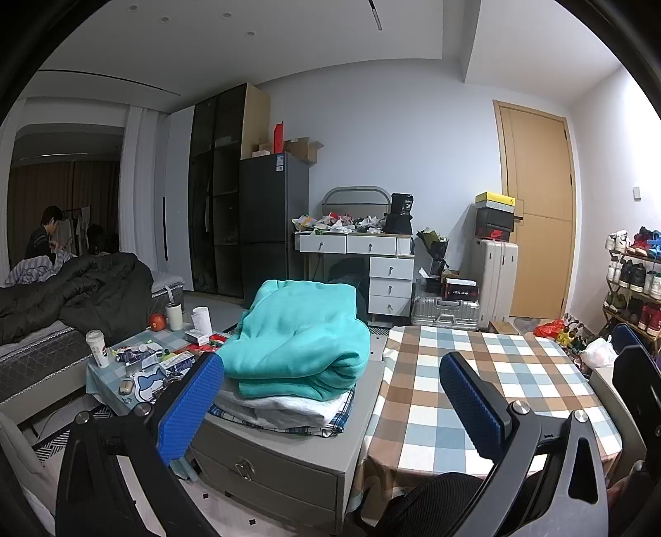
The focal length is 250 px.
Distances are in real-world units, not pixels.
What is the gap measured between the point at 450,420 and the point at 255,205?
1.88 meters

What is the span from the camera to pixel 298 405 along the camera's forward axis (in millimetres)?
288

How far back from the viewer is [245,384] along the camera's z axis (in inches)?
11.80

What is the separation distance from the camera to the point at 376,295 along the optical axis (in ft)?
5.84

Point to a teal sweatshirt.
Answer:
(302, 335)

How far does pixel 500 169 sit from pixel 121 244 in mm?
3536

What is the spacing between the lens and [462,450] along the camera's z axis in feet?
0.98

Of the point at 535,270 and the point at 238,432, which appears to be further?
the point at 535,270

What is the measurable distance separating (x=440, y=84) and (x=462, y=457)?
8.189 feet

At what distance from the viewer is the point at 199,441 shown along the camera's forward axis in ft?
1.14

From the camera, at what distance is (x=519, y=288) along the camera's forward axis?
1767mm

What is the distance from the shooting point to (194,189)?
2060 mm

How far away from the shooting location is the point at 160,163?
205.4 cm

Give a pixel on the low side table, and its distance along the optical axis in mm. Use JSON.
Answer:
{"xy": [124, 364], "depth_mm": 560}

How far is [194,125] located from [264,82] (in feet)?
2.80

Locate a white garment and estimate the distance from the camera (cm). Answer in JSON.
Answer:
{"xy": [285, 407], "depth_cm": 28.7}

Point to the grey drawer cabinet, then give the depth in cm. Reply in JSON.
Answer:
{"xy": [289, 459], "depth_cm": 27.8}

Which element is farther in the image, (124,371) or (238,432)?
(124,371)

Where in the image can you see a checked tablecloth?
(526,377)

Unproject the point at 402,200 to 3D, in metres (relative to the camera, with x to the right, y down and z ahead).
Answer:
(0.502, -0.558, 1.604)

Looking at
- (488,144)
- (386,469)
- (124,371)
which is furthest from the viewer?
(488,144)

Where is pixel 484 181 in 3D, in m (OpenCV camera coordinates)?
(1.281, -0.836, 1.661)
